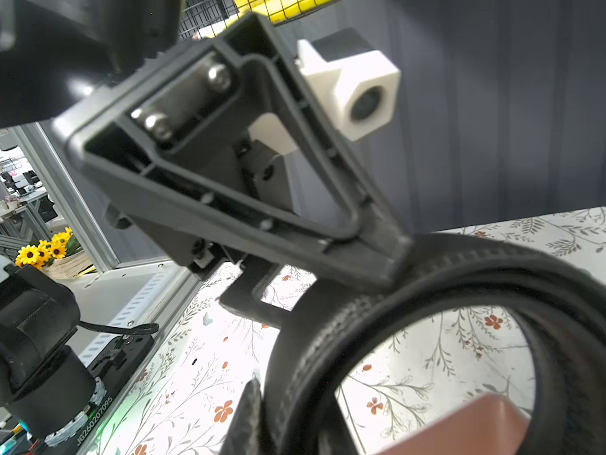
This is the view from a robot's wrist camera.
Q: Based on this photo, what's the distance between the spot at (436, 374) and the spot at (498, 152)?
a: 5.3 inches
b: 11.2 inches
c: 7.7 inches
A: b
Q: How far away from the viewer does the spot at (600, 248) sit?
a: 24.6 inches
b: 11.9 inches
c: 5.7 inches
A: b
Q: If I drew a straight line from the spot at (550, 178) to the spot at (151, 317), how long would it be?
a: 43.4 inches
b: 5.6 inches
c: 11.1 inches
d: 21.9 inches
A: d
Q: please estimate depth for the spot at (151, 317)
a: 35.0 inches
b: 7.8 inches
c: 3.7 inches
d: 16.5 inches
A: d
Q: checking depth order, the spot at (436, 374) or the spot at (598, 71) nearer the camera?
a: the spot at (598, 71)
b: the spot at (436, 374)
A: b
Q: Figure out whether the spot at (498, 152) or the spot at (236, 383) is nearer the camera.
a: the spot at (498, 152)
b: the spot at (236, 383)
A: b
